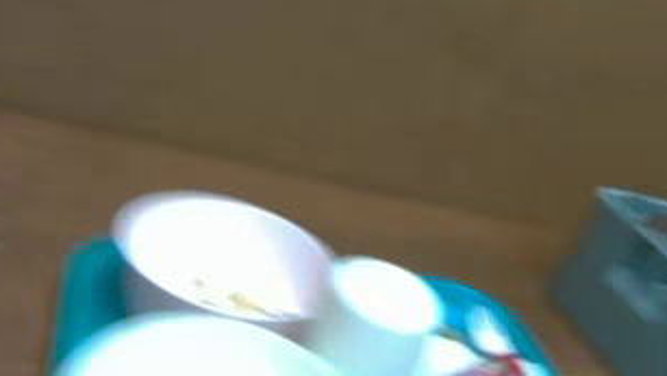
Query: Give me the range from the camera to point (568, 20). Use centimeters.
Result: 64.3
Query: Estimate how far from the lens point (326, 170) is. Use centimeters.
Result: 66.3
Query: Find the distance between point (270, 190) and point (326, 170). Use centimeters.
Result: 8.0
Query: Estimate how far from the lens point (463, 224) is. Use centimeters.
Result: 67.7
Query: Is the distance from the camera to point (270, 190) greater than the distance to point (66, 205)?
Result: Yes
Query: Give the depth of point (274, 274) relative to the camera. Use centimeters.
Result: 43.4
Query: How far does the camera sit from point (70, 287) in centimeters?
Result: 39.4
